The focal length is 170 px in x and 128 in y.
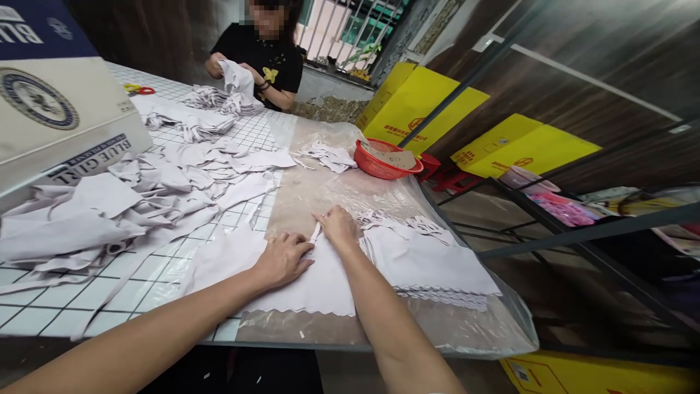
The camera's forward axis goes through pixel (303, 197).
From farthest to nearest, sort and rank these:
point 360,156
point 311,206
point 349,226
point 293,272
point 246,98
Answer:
point 246,98 → point 360,156 → point 311,206 → point 349,226 → point 293,272

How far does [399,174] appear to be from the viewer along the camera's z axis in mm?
727

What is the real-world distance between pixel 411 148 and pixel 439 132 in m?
0.347

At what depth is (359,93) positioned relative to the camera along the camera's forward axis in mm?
1607

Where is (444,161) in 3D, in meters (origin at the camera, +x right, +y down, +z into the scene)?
(1.816, -0.609, 2.234)

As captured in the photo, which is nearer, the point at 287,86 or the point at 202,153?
the point at 202,153

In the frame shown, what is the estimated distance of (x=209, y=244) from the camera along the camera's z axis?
33.1cm

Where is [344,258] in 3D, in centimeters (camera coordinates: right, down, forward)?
(8.0, 15.5, 33.2)

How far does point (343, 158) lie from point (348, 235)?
0.468 meters

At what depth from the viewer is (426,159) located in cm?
182.6

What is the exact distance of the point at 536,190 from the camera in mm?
1135

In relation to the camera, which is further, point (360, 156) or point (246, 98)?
point (246, 98)

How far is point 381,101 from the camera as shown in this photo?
1.412 meters

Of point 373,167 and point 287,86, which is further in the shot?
point 287,86

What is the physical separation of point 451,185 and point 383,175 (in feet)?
7.423

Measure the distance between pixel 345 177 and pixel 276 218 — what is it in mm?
363

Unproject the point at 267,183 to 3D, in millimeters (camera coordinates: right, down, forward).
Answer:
(-101, -53, 498)

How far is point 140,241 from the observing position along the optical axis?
0.300 m

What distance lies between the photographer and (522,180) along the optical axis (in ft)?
3.716

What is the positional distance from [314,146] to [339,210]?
0.487 m

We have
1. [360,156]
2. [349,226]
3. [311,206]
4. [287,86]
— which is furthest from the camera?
[287,86]

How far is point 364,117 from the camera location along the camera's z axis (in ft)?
5.412

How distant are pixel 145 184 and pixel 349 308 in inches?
19.41
